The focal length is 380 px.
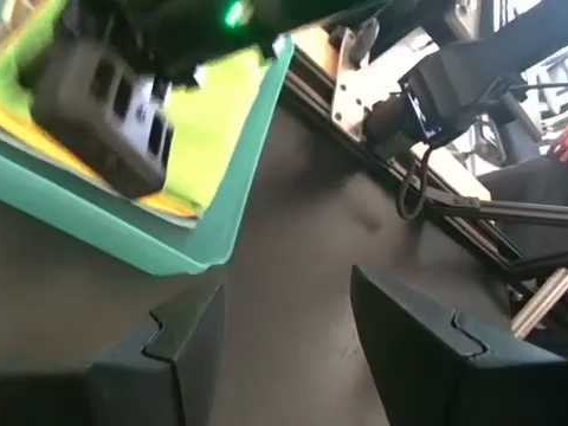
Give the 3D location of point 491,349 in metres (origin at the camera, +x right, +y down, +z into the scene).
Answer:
(0.033, 0.022, 0.063)

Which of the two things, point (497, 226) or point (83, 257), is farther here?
point (497, 226)

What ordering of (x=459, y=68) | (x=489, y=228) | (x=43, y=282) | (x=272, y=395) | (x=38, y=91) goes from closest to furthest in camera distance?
(x=38, y=91)
(x=43, y=282)
(x=272, y=395)
(x=459, y=68)
(x=489, y=228)

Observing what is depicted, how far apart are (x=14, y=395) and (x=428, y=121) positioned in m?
0.446

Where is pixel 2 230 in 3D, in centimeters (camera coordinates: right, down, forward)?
(-16.8, 1.0, 21.6)

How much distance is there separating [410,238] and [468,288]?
0.145 meters

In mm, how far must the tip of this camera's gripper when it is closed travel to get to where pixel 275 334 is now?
226

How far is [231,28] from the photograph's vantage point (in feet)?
0.516

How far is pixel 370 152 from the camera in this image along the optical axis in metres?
0.489

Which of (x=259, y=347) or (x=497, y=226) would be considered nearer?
(x=259, y=347)

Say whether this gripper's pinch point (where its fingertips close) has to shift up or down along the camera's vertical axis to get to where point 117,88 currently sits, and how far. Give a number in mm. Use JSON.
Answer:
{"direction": "up", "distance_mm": 60}

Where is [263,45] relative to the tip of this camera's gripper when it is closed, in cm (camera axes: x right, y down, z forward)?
(-1.1, -9.4, 5.8)

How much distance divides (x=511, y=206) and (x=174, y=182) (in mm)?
490

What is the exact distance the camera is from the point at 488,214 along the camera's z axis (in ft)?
1.807

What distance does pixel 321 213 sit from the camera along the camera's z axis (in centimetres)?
41.6

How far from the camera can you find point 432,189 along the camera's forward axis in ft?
1.818

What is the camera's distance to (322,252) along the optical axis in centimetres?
39.6

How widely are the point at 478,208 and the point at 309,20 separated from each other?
47.3 centimetres

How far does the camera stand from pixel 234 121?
297mm

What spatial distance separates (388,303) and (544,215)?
21.94 inches

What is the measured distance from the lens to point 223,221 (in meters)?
0.265

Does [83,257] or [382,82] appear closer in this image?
[83,257]

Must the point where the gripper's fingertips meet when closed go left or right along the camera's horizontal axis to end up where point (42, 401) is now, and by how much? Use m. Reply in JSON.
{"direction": "left", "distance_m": 0.025}

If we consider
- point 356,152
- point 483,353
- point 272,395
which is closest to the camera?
point 483,353

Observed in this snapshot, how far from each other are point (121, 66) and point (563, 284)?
27.41 inches

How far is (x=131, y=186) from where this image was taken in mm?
139

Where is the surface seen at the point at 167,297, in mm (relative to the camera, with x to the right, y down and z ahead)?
(-85, 61, 272)
